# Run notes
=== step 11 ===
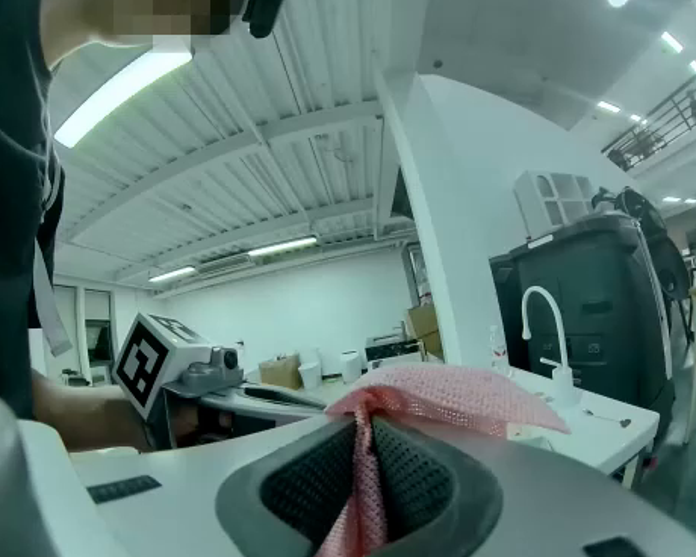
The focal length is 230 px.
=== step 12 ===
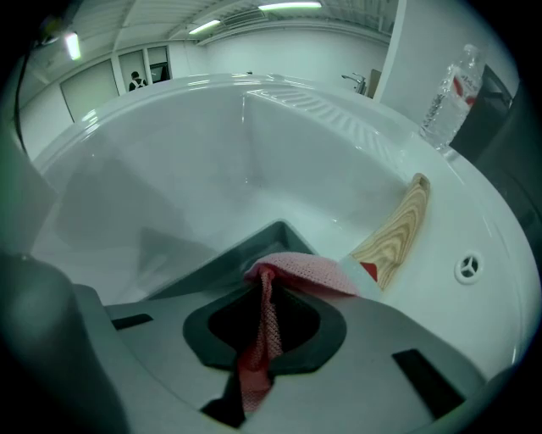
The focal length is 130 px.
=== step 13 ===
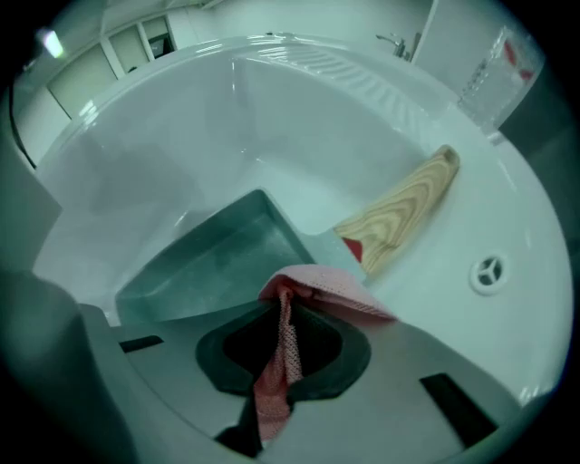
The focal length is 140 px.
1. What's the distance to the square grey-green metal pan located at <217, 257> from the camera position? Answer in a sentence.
Relative to the camera, the square grey-green metal pan located at <217, 257> sits at a depth of 0.13m.
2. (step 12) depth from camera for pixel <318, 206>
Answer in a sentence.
The scene depth at pixel <318, 206> is 0.17m.
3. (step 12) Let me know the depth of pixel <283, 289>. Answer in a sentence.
The range from the camera to pixel <283, 289> is 0.08m.
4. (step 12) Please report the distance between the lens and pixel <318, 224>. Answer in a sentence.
The distance from the camera to pixel <318, 224> is 0.16m.
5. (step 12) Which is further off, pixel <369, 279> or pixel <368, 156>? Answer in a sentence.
Measured from the camera, the farther of pixel <369, 279> and pixel <368, 156> is pixel <368, 156>.
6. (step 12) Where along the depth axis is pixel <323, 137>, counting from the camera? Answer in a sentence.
Pixel <323, 137> has a depth from the camera of 0.13m.
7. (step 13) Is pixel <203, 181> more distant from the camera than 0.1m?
yes
